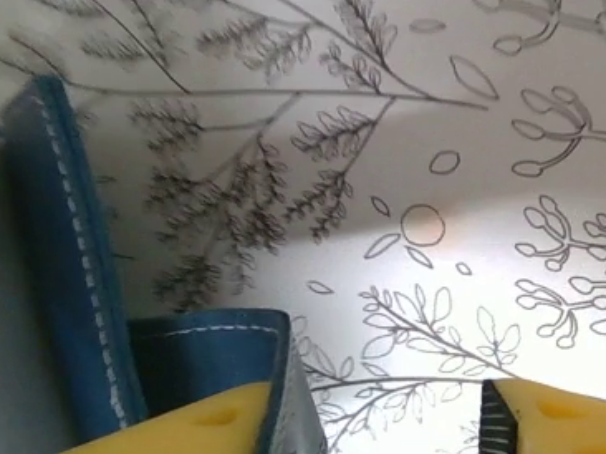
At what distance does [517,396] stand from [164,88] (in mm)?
101

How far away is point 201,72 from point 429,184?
55mm

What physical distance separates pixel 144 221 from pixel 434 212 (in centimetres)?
7.0

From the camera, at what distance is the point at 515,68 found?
11.3 cm

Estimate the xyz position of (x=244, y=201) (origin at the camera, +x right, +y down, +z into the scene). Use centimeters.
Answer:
(-1.3, -0.6, 14.5)

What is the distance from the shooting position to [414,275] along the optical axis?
133mm

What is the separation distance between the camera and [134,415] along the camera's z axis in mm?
116

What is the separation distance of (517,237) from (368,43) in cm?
4.8

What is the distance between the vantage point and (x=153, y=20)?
0.143m

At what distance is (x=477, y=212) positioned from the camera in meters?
0.123

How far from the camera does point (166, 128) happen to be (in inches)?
5.86

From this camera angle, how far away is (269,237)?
0.145 m

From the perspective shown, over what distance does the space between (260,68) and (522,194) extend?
5.9 cm

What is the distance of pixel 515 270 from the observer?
123 millimetres

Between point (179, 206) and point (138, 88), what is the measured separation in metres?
0.028

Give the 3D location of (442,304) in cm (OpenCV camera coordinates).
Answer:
(2.9, 1.6, 13.2)

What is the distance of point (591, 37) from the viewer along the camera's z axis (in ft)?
0.347

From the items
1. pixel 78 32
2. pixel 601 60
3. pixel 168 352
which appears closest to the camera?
pixel 601 60

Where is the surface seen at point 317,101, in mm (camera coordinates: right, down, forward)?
(3, -26, 131)

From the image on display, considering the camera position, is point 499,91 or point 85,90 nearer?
point 499,91

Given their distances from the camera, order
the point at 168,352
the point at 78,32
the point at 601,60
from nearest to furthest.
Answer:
the point at 601,60 < the point at 168,352 < the point at 78,32

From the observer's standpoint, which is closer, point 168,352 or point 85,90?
point 168,352

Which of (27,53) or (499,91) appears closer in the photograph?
(499,91)
